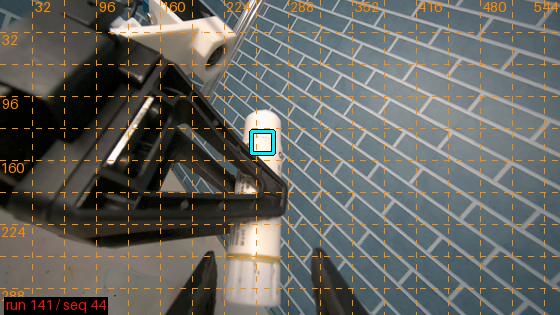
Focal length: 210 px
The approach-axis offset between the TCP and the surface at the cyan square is 4 cm.
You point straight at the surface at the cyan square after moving 0 cm right and 3 cm up.
